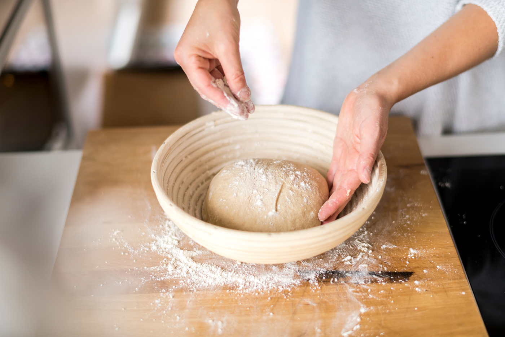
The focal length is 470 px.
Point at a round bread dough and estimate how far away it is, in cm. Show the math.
Pixel: (266, 196)
Edges: (204, 200), (327, 193)
Size in pixels = √((327 - 204)² + (200 - 193)²) = 123 px
Physical size ≈ 12.7 cm
Distance = focal length × physical size / size in pixels = 470 × 12.7 / 123 = 48.5 cm
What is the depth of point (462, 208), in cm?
56.1
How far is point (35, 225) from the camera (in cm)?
54.7
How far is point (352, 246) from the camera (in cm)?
49.9
